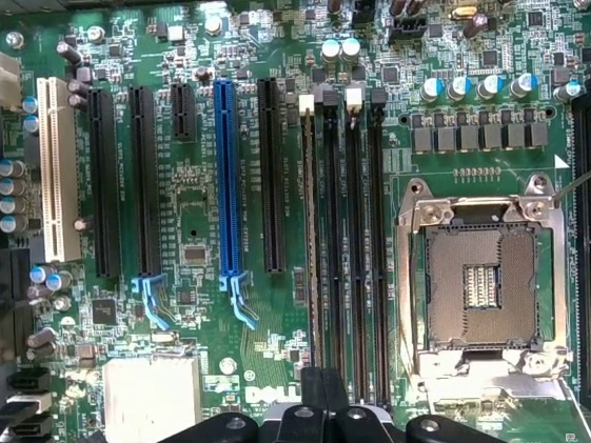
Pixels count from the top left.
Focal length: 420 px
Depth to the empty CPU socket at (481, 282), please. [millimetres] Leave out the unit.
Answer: 195
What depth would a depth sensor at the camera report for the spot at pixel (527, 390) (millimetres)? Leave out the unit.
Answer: 184
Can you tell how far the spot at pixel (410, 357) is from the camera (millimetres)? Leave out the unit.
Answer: 197
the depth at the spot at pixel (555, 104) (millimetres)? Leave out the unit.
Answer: 193
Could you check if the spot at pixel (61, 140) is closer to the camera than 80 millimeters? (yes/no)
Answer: no
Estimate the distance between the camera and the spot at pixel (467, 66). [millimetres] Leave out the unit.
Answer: 195
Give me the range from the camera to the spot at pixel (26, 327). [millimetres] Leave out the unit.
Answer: 201
